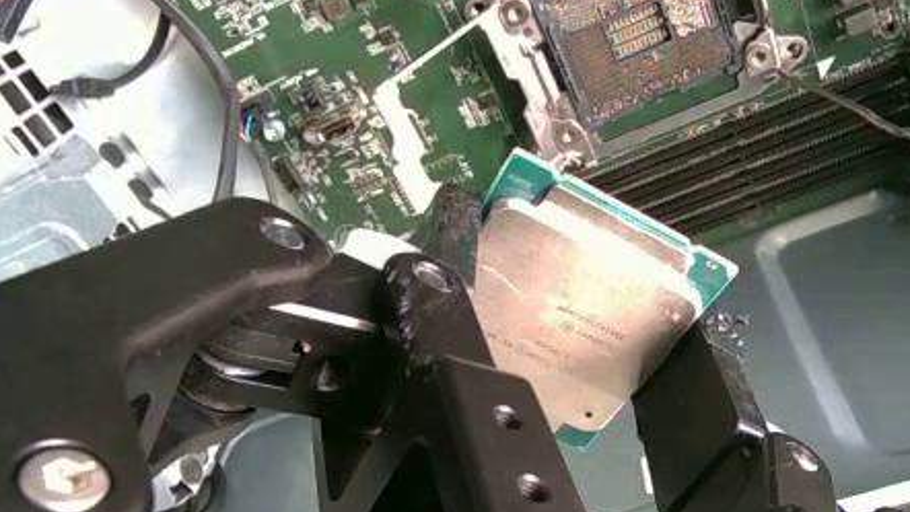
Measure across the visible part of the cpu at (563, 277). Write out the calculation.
Actual size ≈ 4.2 cm
Edges: (483, 207), (660, 362)
Size in the image = √((660 - 483)² + (362 - 207)²) = 235 px
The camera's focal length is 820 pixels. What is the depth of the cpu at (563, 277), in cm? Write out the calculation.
Depth = focal length · actual size / size in the image = 820 · 4.2 / 235 = 14.7 cm
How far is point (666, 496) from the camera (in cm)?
13.5
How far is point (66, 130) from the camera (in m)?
0.30
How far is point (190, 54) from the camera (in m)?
0.29
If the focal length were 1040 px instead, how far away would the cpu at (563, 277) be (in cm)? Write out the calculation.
Depth = focal length · actual size / size in the image = 1040 · 4.2 / 235 = 18.6 cm
